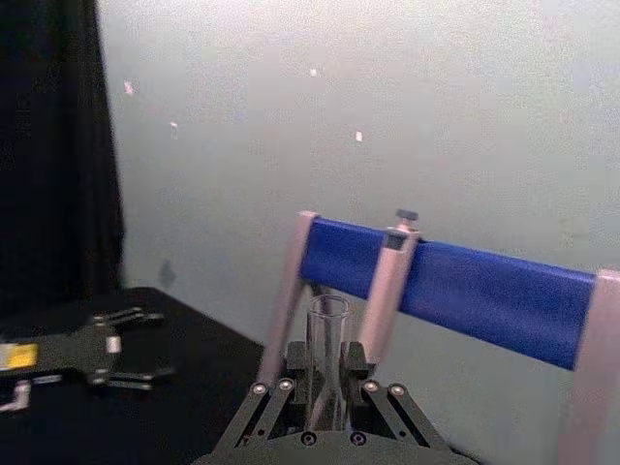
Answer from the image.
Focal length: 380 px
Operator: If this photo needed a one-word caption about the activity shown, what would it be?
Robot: Gripping
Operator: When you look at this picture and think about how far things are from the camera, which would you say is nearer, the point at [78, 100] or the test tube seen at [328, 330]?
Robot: the test tube seen at [328, 330]
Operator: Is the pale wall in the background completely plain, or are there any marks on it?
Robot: The wall is mostly plain, with a few small light-coloured specks or patches scattered on it.
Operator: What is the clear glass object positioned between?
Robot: It is between the two dark fingers of the gripper.
